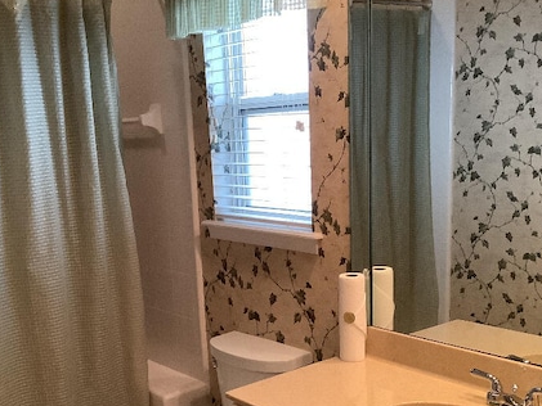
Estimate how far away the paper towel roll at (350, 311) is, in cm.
204.5
